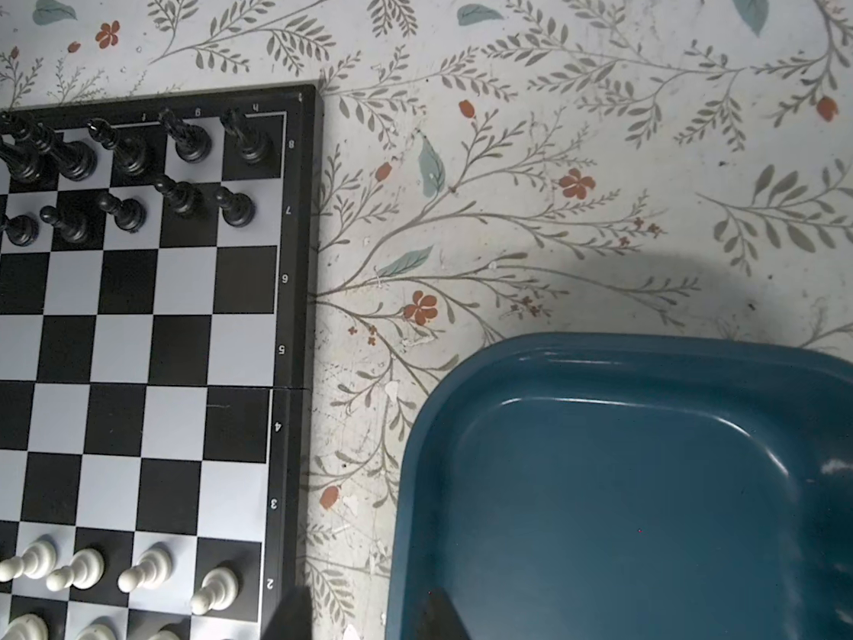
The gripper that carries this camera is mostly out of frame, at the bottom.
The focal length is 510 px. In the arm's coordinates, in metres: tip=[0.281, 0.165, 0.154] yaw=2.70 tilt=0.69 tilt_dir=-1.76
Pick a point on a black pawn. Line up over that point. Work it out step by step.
Black pawn: at (130, 211)
Spot straight below the gripper: (409, 537)
Error right in the image ≈ -0.141 m
Error up in the image ≈ 0.134 m
Image right, in the arm's axes = (cos(yaw), sin(yaw)) = (cos(2.70), sin(2.70)) = (-0.904, 0.427)
Image up, in the arm's axes = (-sin(yaw), cos(yaw)) = (-0.427, -0.904)
Move = error right · image right + error up · image up = -0.141 · (-0.904, 0.427) + 0.134 · (-0.427, -0.904) = (0.070, -0.181) m
New position = tip + move = (0.281, 0.165) + (0.070, -0.181) = (0.351, -0.016) m
Distance to move = √(0.070² + (-0.181)²) = 0.194 m
Lined up before moving (within 0.02 m)? 0.194 ≥ 0.02, so no
